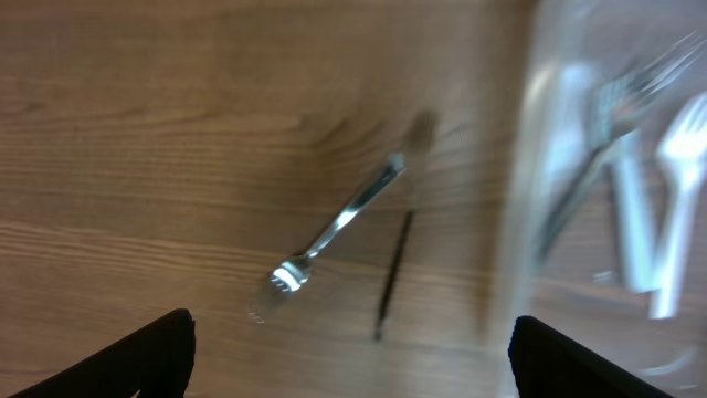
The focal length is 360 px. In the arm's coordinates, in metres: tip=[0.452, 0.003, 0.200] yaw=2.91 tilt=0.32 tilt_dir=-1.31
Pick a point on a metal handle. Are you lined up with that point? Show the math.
Metal handle: at (391, 170)
Where the gripper would land: (392, 198)
Error right in the image ≈ -0.001 m
Error up in the image ≈ 0.022 m
Image right, in the arm's axes = (cos(yaw), sin(yaw)) = (cos(2.91), sin(2.91)) = (-0.973, 0.230)
Image up, in the arm's axes = (-sin(yaw), cos(yaw)) = (-0.230, -0.973)
Move = error right * image right + error up * image up = -0.001 * (-0.973, 0.230) + 0.022 * (-0.230, -0.973) = (-0.004, -0.022) m
New position = tip + move = (0.452, 0.003) + (-0.004, -0.022) = (0.448, -0.019) m
Length of the move = sqrt((-0.004)^2 + (-0.022)^2) = 0.022 m
Lined up (within 0.02 m)? 0.022 >= 0.02, so no
